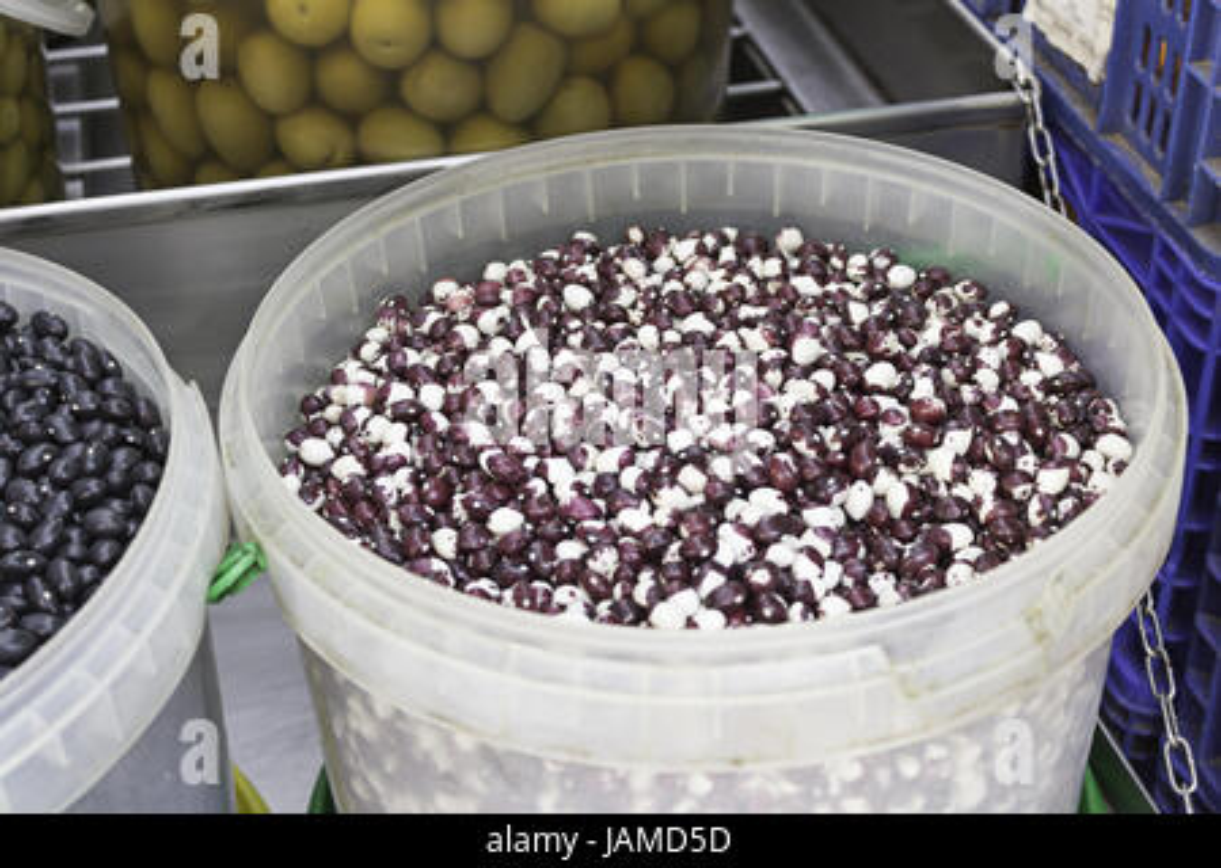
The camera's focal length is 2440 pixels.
The large plastic bucket at x=725, y=690 has a width of 11.2 inches.
To fit around the green olive at x=525, y=74, the fingers should spread 1.0 inches.
The green olive at x=525, y=74 appears at a camera distance of 35.7 inches.
